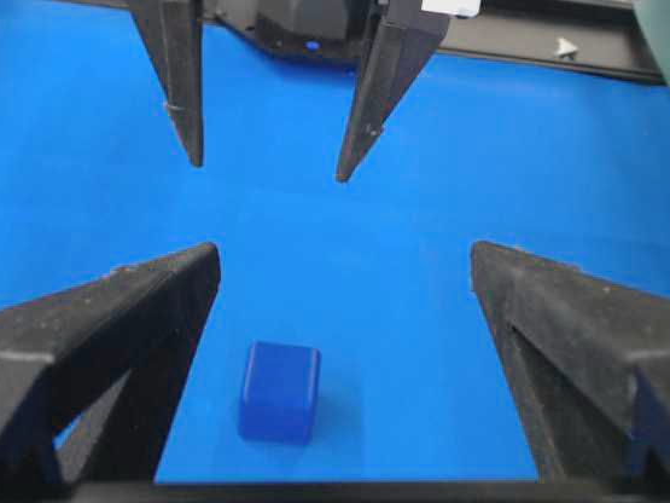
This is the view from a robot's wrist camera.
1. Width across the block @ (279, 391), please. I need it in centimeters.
3.8 cm
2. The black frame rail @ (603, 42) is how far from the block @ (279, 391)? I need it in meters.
0.619 m
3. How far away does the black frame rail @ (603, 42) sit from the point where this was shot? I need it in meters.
0.859 m
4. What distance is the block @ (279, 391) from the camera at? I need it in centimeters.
40.5 cm
